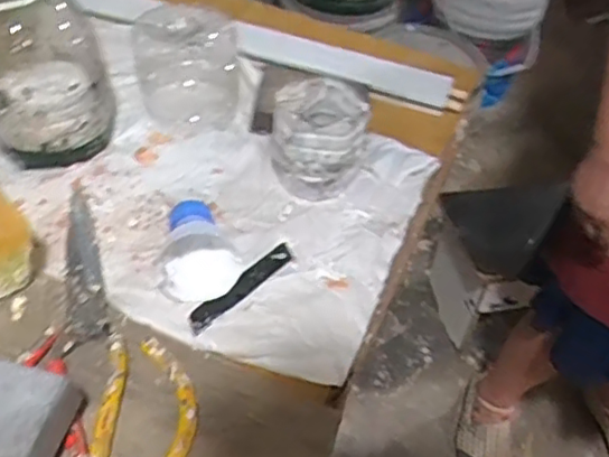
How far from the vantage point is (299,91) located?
535mm

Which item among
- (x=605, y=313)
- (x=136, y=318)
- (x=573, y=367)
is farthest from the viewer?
(x=573, y=367)

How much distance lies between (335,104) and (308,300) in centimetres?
16.2

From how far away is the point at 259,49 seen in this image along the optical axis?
659mm

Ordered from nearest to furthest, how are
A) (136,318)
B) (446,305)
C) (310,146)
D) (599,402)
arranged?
(136,318) → (310,146) → (599,402) → (446,305)

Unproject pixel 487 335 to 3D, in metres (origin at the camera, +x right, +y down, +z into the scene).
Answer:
(0.428, 0.250, 1.650)

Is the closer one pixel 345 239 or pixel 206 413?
pixel 206 413

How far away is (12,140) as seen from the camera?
0.536 m

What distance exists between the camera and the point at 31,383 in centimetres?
36.6

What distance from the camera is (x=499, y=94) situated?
186.7 centimetres

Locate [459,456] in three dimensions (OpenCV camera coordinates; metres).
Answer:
(0.279, 0.411, 1.271)

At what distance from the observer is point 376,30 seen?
1609mm

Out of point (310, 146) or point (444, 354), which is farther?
point (444, 354)

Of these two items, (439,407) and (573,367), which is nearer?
(573,367)

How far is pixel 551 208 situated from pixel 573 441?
17.72 inches

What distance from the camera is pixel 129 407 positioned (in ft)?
1.343

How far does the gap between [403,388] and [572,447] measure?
334 mm

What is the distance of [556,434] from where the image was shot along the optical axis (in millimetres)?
1367

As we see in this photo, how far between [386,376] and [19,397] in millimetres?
1109

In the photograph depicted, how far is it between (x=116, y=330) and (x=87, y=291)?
3.5cm

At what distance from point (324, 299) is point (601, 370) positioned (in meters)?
0.661

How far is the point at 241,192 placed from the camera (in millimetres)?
551

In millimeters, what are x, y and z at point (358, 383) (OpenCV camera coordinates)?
(106, 303, 1376)
